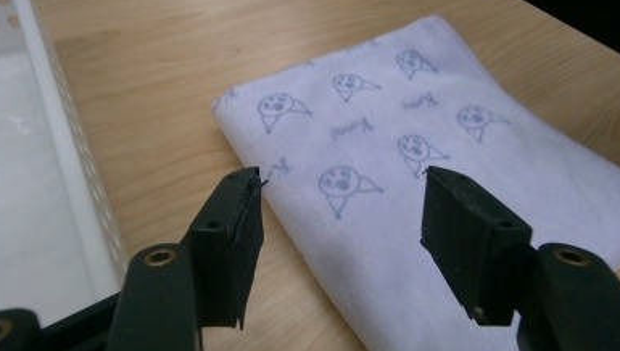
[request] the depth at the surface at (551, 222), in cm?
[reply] 17.6 cm
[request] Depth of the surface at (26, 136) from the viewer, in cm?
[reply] 20.2 cm
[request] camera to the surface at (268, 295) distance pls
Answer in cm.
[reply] 16.4 cm
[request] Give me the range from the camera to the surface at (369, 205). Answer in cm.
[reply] 16.5 cm
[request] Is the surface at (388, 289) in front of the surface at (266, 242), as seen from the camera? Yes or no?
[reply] yes
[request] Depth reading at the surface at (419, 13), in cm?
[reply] 33.3 cm
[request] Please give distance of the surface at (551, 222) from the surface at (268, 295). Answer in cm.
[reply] 14.6 cm
